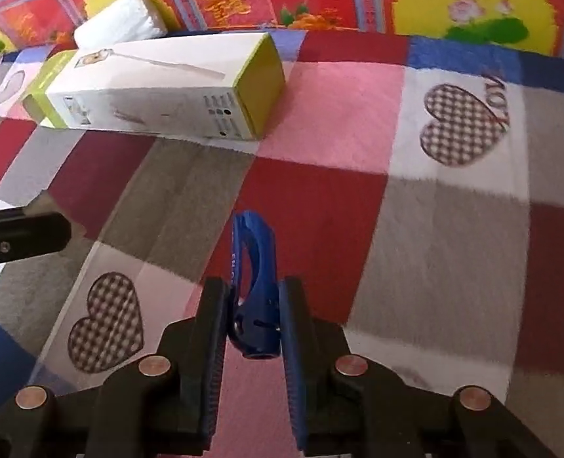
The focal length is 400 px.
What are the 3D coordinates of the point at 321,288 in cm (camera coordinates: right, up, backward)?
(1.7, -2.6, -17.5)

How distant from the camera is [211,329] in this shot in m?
0.089

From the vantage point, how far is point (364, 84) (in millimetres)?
225

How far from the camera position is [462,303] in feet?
0.507

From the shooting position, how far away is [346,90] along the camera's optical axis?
0.226m

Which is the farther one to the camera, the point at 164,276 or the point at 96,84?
the point at 96,84

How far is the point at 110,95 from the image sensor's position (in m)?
0.230

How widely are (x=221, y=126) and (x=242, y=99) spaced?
1.02 inches

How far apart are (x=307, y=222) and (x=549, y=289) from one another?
11.8 cm

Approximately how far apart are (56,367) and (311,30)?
0.270 m

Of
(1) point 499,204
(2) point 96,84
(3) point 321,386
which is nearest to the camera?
(3) point 321,386

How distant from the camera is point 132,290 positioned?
7.73 inches

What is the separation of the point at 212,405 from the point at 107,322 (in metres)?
0.140

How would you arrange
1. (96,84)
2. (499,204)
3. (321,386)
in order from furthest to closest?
(96,84), (499,204), (321,386)

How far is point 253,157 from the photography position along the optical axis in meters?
0.220

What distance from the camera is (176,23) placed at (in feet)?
1.001

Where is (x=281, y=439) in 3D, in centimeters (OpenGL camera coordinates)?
(0.1, -8.5, -14.7)

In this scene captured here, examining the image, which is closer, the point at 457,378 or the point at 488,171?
the point at 457,378

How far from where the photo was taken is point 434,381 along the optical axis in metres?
0.143

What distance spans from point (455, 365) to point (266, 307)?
86 mm

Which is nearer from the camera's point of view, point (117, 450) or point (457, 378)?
point (117, 450)

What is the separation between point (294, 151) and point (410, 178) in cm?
6.4

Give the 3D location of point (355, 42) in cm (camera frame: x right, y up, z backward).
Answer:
(5.0, 12.2, -24.3)
